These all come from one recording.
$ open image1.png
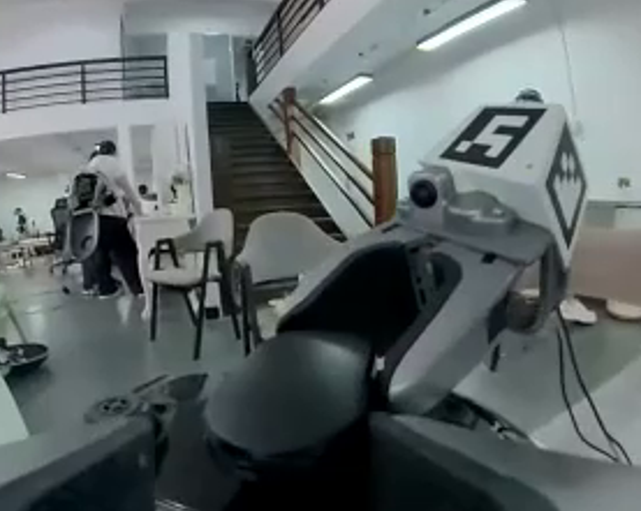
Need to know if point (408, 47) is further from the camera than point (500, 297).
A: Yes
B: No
A: Yes
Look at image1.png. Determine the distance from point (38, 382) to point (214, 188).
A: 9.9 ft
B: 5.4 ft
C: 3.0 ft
B: 5.4 ft
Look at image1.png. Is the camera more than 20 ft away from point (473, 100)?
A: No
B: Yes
A: No
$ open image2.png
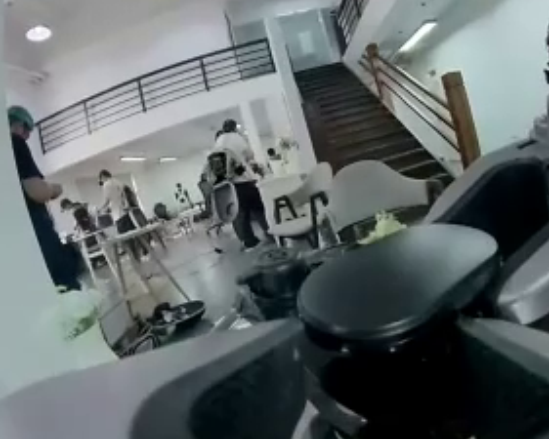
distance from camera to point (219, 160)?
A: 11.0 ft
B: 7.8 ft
A: 11.0 ft
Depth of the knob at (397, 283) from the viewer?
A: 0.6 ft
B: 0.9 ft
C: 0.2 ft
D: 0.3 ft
D: 0.3 ft
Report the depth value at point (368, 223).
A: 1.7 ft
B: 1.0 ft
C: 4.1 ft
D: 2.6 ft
C: 4.1 ft
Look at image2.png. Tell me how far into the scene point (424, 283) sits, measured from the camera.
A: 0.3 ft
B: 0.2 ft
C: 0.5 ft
A: 0.3 ft
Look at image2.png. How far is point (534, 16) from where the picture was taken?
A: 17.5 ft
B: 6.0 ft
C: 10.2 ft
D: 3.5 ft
B: 6.0 ft
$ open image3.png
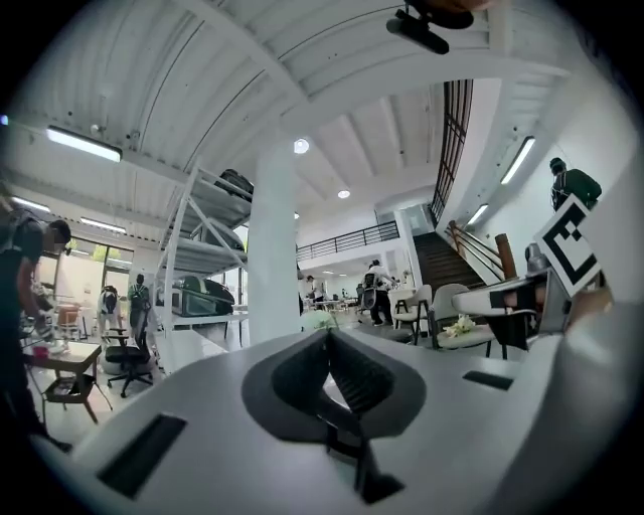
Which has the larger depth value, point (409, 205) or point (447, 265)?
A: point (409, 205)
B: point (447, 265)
A: point (409, 205)
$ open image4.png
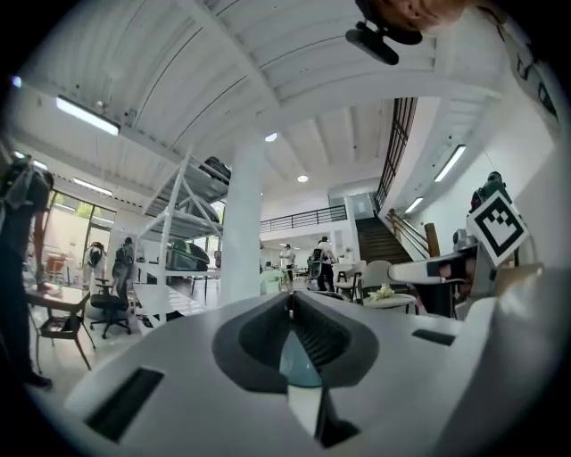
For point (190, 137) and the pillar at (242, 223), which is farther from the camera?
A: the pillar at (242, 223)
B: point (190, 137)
B: point (190, 137)
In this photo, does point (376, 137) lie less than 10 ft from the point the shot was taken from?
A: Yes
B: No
B: No
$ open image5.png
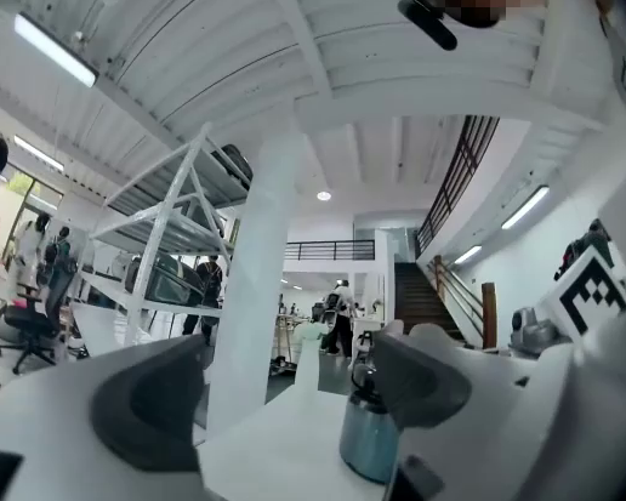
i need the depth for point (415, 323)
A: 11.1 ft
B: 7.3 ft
A: 11.1 ft
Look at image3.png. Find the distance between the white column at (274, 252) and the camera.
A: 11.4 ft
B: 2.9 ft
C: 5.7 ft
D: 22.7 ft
B: 2.9 ft
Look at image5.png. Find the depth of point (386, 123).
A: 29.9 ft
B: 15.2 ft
B: 15.2 ft
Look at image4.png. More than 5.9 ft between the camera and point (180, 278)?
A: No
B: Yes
B: Yes
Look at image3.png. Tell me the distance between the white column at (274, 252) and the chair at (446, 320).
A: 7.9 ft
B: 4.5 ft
B: 4.5 ft
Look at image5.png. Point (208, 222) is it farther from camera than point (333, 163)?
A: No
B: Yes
A: No
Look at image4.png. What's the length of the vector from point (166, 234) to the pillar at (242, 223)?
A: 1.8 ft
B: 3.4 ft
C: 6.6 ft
A: 1.8 ft
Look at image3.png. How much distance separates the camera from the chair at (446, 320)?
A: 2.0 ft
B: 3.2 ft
B: 3.2 ft
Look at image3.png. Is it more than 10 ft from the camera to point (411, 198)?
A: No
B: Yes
B: Yes
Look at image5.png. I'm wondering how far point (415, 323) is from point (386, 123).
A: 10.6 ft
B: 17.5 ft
B: 17.5 ft
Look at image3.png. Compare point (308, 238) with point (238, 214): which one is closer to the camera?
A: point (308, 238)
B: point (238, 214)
B: point (238, 214)
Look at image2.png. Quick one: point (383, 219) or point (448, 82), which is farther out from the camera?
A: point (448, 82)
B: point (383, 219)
A: point (448, 82)
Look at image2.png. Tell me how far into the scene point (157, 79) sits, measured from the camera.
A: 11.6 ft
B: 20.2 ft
B: 20.2 ft
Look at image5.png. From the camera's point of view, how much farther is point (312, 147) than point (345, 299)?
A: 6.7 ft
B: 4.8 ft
A: 6.7 ft
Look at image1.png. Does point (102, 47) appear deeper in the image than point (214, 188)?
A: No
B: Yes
B: Yes
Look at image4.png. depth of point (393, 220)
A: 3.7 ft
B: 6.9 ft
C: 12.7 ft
C: 12.7 ft
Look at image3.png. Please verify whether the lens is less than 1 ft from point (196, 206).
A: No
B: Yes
A: No
